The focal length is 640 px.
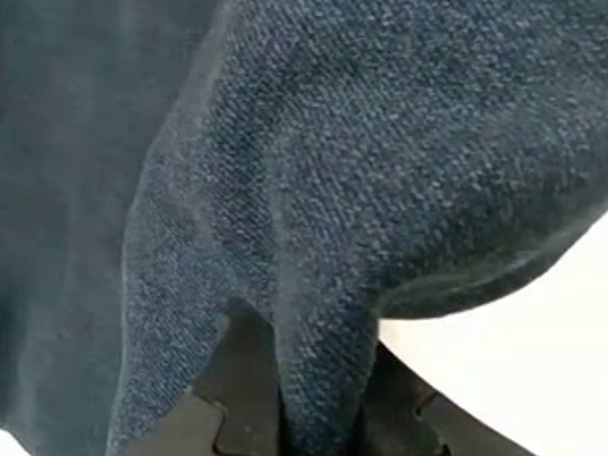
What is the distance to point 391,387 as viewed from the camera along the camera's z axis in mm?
76

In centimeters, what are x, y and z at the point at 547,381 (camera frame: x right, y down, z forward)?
(9.2, 5.9, 25.7)

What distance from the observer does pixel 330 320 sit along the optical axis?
3.06 inches

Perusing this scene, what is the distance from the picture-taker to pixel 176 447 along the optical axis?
60 mm

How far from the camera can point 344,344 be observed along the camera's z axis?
0.077 meters

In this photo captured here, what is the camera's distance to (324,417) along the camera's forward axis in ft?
0.248

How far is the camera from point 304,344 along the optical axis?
3.05 inches

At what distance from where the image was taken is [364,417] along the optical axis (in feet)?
0.232

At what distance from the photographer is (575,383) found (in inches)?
10.04

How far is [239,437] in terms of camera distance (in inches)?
2.47
